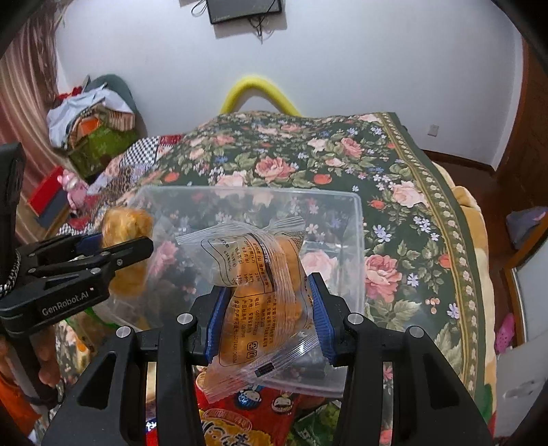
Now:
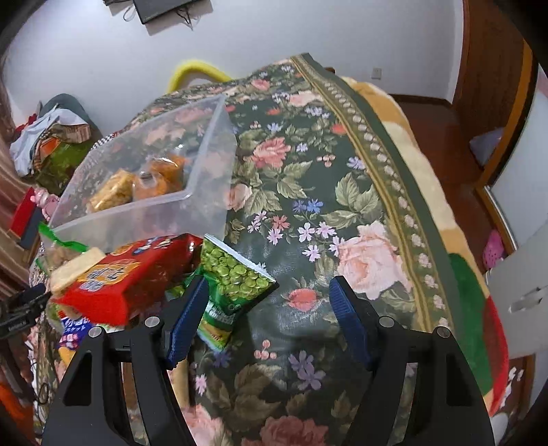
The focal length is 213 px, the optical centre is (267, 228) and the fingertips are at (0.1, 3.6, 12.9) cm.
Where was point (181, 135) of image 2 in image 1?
[267, 201]
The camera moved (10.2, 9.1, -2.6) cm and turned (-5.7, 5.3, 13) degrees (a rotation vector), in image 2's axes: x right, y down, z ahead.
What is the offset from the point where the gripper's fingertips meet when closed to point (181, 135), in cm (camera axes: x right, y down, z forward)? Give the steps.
Match in image 1: (267, 201)
Lens distortion: too large to triangulate
Depth by eye: about 24.8 cm
Right of the camera: about -11.6 cm
Down from the camera: about -12.5 cm
Offset = (right, down, depth) - fingertips = (-11.6, -12.5, 24.8) - (0.1, 3.6, 12.9) = (-11.7, -16.1, 11.9) cm
Between the fingers? no
